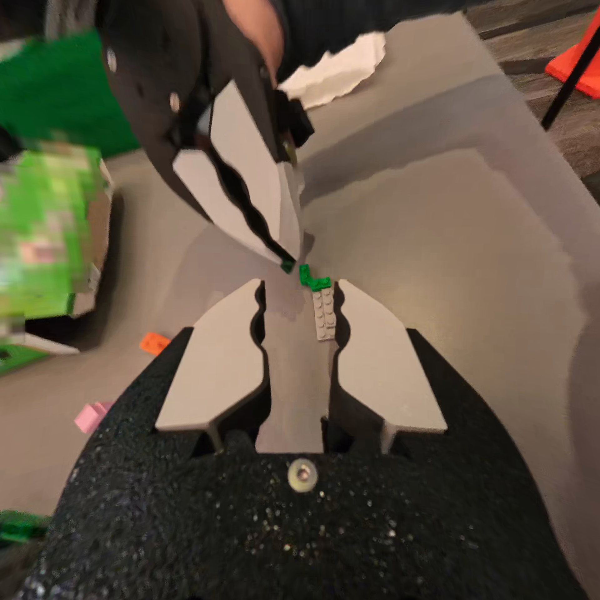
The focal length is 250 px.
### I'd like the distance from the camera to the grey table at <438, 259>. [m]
0.194 m

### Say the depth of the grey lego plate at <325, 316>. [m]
0.195 m

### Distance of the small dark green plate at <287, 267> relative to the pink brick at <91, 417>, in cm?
16.3 cm

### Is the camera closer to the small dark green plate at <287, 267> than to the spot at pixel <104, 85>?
Yes

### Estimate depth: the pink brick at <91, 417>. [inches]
6.5 in

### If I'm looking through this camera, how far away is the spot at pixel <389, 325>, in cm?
9.5 cm

